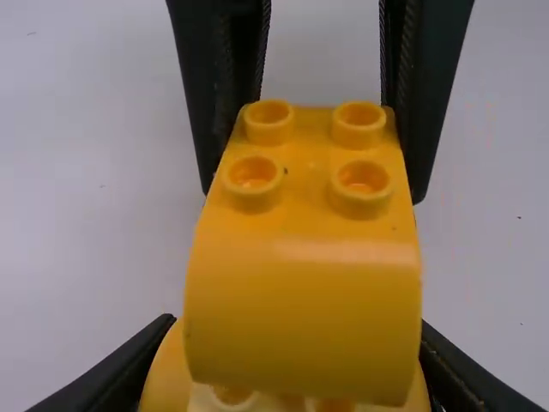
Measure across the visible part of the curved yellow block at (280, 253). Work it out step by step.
True span ≈ 3.2 cm
Edges: (191, 253), (419, 253)
Span in pixels = 419 − 191 = 228 px
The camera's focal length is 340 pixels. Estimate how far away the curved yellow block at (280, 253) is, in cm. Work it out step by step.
Distance = focal length × true span ÷ span in pixels = 340 × 3.2 ÷ 228 = 4.8 cm
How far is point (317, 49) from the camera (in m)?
0.197
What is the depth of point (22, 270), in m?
0.119
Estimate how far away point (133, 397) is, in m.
0.061
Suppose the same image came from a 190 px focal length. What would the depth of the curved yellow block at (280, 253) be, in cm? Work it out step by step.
Distance = focal length × true span ÷ span in pixels = 190 × 3.2 ÷ 228 = 2.7 cm
